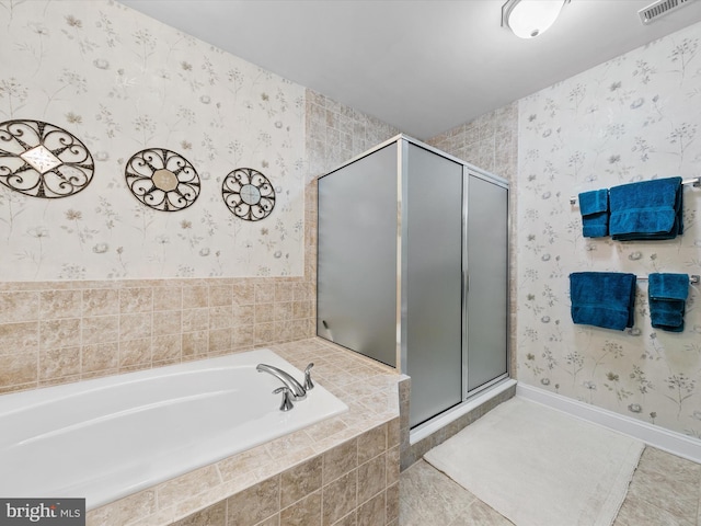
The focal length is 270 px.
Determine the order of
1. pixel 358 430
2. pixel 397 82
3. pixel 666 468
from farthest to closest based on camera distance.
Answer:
pixel 397 82, pixel 666 468, pixel 358 430

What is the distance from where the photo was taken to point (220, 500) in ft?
2.26

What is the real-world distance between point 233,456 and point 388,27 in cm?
214

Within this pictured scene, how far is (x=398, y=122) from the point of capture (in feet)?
8.36

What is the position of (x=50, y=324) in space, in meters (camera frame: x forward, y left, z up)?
(1.26, 1.41, -0.29)

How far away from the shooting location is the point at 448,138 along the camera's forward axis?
2680mm

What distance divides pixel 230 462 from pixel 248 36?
2.14m

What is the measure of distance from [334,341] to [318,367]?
40 cm

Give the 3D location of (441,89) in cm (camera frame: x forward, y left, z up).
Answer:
(204, -70, 132)

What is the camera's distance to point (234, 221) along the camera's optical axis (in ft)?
5.80

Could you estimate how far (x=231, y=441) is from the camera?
0.88 m

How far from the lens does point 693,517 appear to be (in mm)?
1109

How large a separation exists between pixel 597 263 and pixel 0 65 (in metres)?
3.33

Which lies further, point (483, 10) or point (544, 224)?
point (544, 224)

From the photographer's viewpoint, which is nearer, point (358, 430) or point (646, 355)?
point (358, 430)

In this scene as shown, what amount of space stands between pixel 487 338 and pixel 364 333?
1004 mm

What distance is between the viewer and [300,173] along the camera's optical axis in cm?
205

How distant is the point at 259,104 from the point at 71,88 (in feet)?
3.10

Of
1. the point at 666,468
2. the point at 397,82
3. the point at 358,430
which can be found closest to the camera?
the point at 358,430

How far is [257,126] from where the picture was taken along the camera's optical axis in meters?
1.86

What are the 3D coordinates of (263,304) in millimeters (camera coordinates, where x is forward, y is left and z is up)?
(1869, 607, -287)

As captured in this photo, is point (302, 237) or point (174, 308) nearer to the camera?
point (174, 308)

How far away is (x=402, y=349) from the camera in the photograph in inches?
57.9
